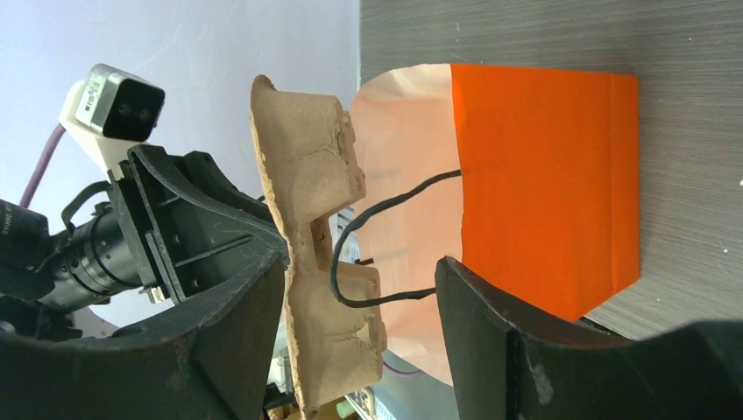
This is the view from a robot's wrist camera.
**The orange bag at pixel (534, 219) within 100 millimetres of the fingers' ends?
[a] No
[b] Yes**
a

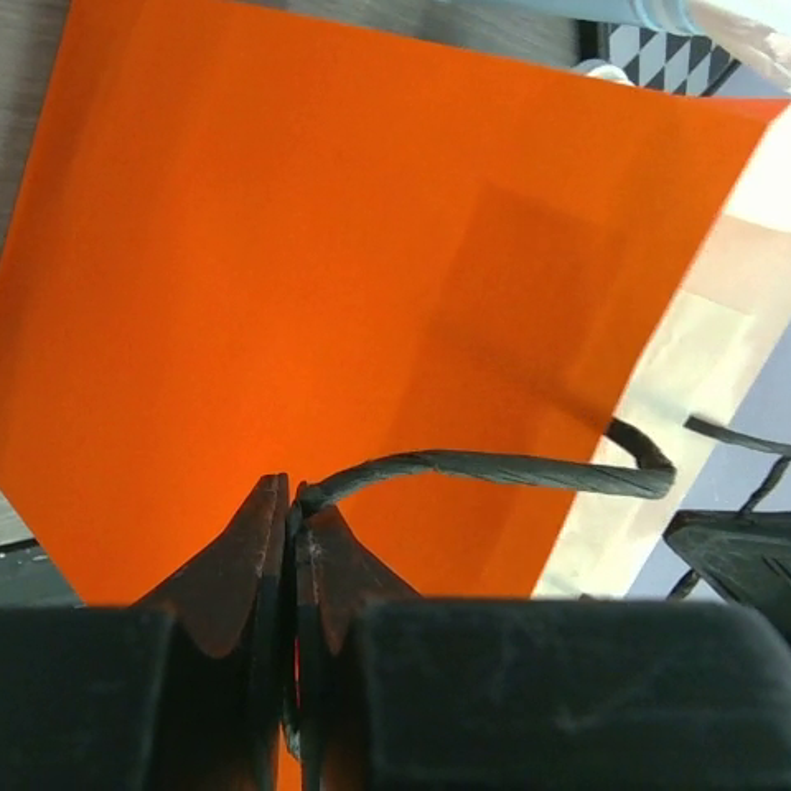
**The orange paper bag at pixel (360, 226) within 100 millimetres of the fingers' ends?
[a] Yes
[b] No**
a

